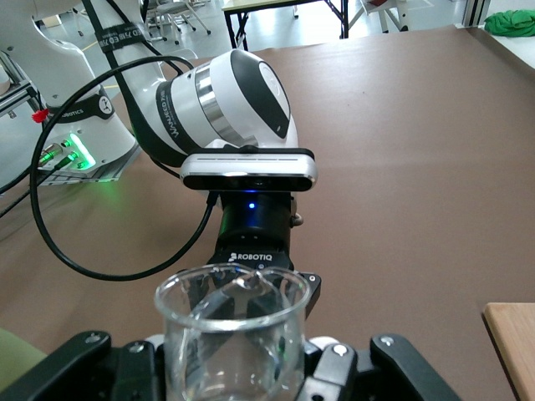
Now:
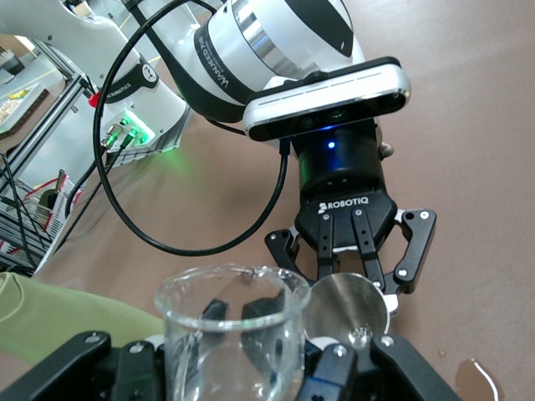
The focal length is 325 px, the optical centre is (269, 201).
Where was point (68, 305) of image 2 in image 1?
out of view
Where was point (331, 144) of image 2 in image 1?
[251, 205]
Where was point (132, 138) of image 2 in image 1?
[70, 161]
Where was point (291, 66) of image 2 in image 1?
[234, 134]
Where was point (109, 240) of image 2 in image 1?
[13, 259]
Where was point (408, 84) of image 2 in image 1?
[315, 173]
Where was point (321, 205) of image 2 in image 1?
[232, 254]
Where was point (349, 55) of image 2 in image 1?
[283, 137]
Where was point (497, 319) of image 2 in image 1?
hidden
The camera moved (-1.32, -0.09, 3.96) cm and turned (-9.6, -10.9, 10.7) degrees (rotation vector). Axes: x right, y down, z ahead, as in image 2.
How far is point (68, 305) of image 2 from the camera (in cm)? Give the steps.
In image 1: out of view, so can't triangulate
Depth by eye ≈ 23.2 cm
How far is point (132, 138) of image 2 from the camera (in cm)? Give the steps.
In image 1: (70, 161)
Lens distortion: small
With the camera's turn undone = (70, 161) rotated by (9.6, 10.9, -10.7) degrees = (135, 141)
Parallax in x = 135 - 132 = 3 px, too small to triangulate
Depth by eye ≈ 70.9 cm
